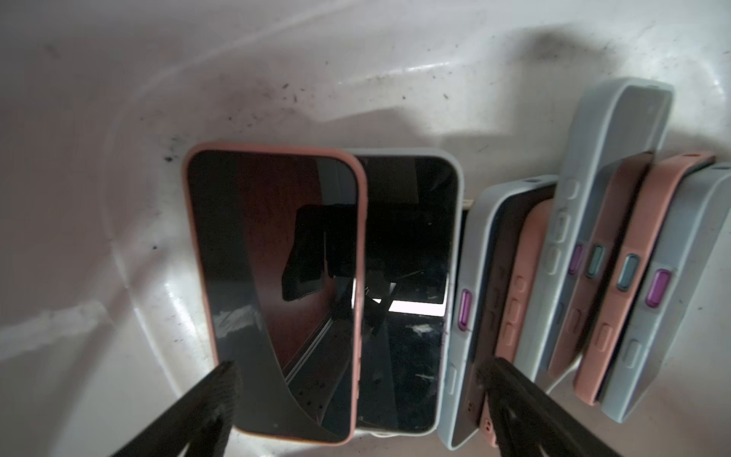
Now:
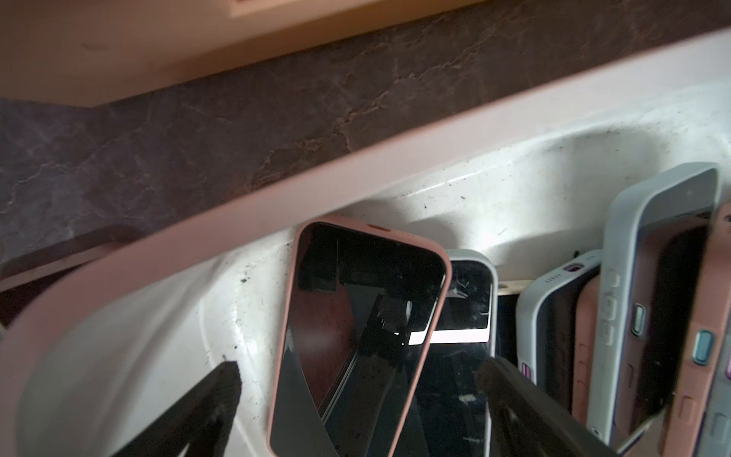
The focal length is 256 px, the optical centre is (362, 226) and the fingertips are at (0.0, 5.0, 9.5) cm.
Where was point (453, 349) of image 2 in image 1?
[410, 269]
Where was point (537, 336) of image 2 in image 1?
[485, 258]
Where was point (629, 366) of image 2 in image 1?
[577, 311]
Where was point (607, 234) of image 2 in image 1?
[572, 134]
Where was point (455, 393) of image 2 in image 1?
[408, 323]
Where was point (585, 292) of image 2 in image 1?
[533, 215]
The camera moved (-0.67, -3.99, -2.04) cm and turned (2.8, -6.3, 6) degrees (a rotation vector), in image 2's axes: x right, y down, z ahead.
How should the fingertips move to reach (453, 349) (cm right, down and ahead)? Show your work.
Same point in image 1: (410, 269)
Lens distortion: small
With the camera's turn undone = (410, 269) rotated by (-2.8, 6.3, -6) degrees = (446, 276)
Parallax in y = 276 - 349 = -73 px
Pixels from centre = 276 - 226 = 50 px
Depth = (focal length × move down - pixels from centre × move ahead) / parallax = (256 × (-3.99) - 50 × (-2.04)) / (-73) = (-1021.44 - (-102)) / (-73) = -919.44 / (-73) = 12.6 cm
Right of the camera ≈ 4.5 cm
Down from the camera ≈ 5.7 cm
Offset = (right, down, depth) - fingertips = (4.5, 5.7, 12.6) - (0.0, 5.0, 9.5) = (4.5, 0.7, 3.1) cm
Between the fingers? no
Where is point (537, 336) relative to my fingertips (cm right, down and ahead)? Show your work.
Same point in image 1: (485, 258)
Lens distortion: small
With the camera's turn undone = (485, 258) rotated by (-2.8, 6.3, -6) degrees = (526, 258)
Parallax in y = 258 - 336 = -78 px
Pixels from centre = 258 - 226 = 32 px
Depth = (focal length × move down - pixels from centre × move ahead) / parallax = (256 × (-3.99) - 32 × (-2.04)) / (-78) = (-1021.44 - (-65.28)) / (-78) = -956.16 / (-78) = 12.3 cm
Right of the camera ≈ 8.4 cm
Down from the camera ≈ 4.9 cm
Offset = (right, down, depth) - fingertips = (8.4, 4.9, 12.3) - (0.0, 5.0, 9.5) = (8.4, -0.1, 2.8) cm
Between the fingers? no
